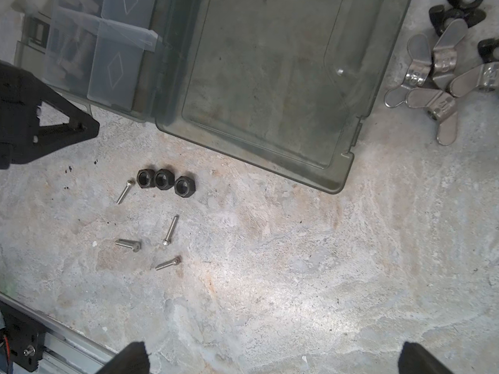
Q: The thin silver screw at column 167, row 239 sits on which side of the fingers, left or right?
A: From what I can see, left.
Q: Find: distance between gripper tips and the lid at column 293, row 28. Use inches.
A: Distance is 11in.
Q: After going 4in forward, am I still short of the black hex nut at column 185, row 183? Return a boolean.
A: true
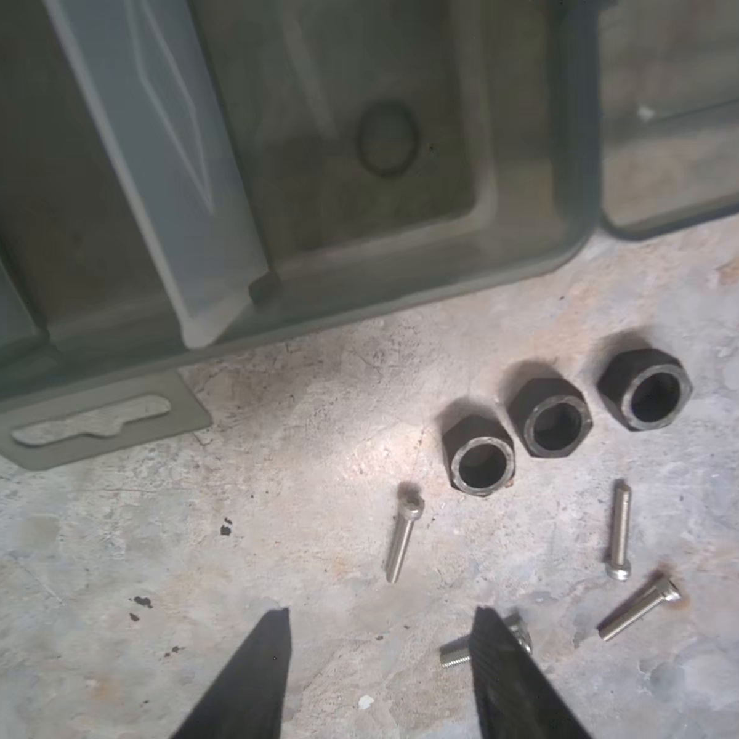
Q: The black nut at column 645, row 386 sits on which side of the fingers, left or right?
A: From what I can see, right.
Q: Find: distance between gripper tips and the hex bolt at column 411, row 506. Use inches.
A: Distance is 2in.
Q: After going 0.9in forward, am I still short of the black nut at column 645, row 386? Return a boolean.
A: true
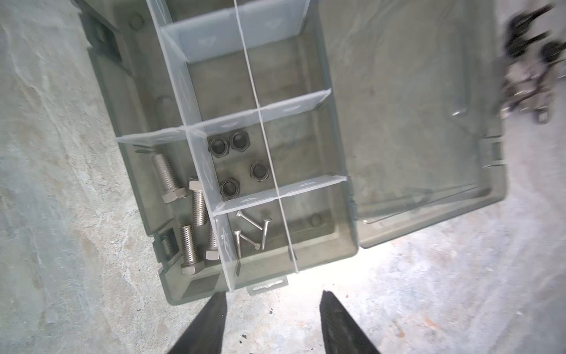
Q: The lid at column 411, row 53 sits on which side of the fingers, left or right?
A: From what I can see, right.
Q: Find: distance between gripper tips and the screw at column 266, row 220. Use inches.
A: Distance is 5in.
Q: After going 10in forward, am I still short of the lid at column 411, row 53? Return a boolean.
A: false
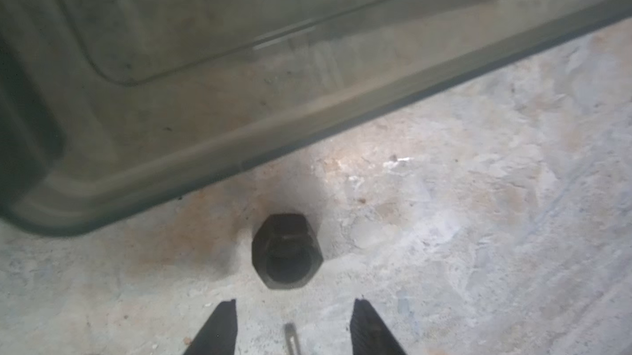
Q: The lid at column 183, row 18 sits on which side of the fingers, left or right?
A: From what I can see, left.
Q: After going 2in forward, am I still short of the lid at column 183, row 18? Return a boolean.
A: false
